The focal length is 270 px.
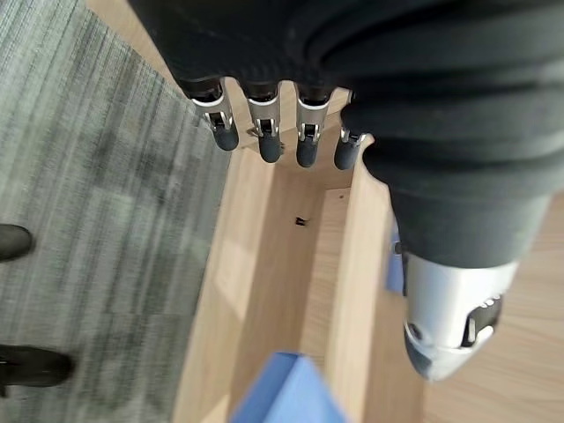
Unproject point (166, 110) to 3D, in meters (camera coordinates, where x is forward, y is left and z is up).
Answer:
(0.669, 0.293, 0.280)

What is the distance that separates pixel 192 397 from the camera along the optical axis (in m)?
0.653

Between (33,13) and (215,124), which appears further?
(33,13)

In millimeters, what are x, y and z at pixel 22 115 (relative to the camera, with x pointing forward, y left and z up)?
(503, 488, 203)

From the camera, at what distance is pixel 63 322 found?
54.7cm

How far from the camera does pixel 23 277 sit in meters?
0.507

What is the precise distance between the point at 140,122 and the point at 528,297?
0.884 m

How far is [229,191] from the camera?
0.742 metres

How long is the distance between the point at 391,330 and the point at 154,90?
2.388 ft

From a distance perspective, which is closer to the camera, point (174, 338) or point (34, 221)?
point (34, 221)

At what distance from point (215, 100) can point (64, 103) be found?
0.603 m

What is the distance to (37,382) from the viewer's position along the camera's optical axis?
0.498 meters

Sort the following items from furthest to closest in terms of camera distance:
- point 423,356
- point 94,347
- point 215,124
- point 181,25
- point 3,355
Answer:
point 94,347, point 3,355, point 215,124, point 423,356, point 181,25

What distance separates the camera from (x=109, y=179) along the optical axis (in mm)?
595

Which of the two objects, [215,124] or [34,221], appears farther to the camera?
[34,221]

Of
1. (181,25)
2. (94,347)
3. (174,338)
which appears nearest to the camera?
(181,25)

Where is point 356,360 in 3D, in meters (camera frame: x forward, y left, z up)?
(0.426, -0.105, -0.207)

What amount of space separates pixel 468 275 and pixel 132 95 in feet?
2.447

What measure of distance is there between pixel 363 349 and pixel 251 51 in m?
0.461

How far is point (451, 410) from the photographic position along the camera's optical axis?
564mm

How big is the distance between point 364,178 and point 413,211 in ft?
1.326

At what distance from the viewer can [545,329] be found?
500mm

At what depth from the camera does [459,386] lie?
1.860ft
